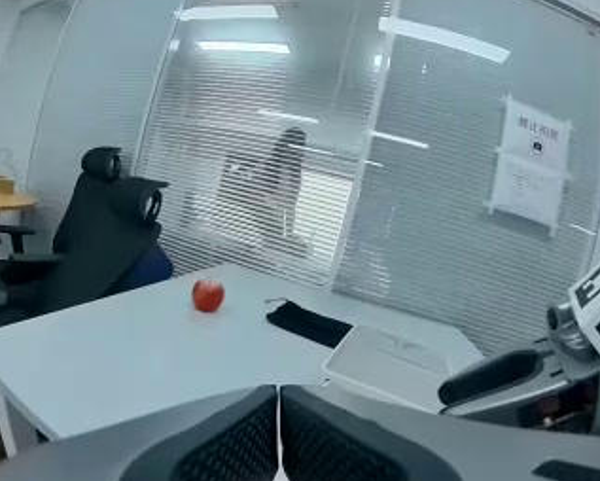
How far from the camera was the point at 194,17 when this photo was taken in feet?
3.87

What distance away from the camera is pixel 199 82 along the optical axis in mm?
1189

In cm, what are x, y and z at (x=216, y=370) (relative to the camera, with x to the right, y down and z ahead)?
(-13.1, 20.9, 42.3)

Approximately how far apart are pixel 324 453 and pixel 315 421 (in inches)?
0.42

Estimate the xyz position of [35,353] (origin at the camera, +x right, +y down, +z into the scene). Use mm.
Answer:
(-368, 158, 290)

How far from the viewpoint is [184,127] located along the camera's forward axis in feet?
3.97

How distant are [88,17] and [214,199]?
1.58 meters

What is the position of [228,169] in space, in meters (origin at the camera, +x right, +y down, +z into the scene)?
(-0.305, -0.307, 1.184)

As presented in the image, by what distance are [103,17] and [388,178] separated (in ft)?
6.23

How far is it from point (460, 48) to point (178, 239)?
149.1 centimetres

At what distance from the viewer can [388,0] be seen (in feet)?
3.42

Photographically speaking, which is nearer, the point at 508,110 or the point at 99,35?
the point at 508,110

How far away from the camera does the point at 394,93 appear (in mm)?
1065

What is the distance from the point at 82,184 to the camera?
1.21 meters

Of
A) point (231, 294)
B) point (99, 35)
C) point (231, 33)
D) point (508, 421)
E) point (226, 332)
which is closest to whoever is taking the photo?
point (508, 421)

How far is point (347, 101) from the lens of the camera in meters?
1.10

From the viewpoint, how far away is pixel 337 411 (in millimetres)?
84

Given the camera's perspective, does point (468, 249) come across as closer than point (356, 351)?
No

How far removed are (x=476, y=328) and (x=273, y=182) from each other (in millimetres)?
1017

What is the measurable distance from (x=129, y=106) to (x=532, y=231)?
192.8 cm

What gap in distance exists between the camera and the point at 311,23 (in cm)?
110.1

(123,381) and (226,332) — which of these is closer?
(123,381)

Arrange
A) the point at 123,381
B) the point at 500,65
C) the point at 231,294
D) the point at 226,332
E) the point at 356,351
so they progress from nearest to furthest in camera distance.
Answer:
the point at 123,381 < the point at 356,351 < the point at 226,332 < the point at 231,294 < the point at 500,65
